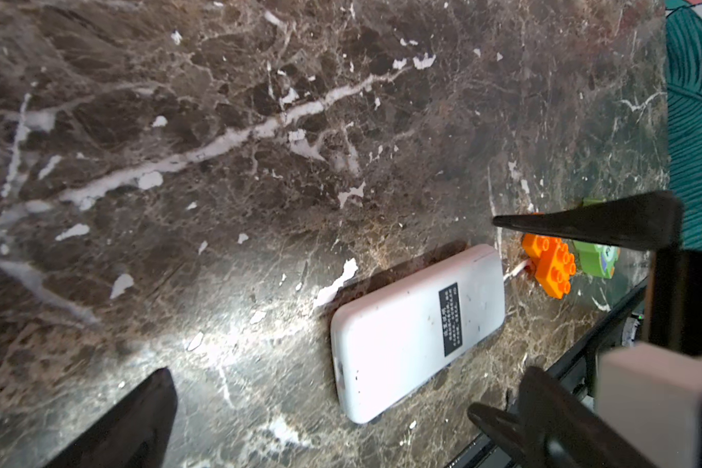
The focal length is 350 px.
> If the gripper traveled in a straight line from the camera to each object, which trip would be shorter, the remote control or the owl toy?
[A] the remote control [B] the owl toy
[A]
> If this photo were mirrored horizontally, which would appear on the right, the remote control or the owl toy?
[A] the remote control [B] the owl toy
[A]
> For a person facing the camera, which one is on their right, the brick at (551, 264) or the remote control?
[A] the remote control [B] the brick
[A]
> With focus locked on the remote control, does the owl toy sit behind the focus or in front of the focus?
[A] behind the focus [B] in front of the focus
[A]
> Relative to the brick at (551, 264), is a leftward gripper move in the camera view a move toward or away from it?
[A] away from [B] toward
[A]
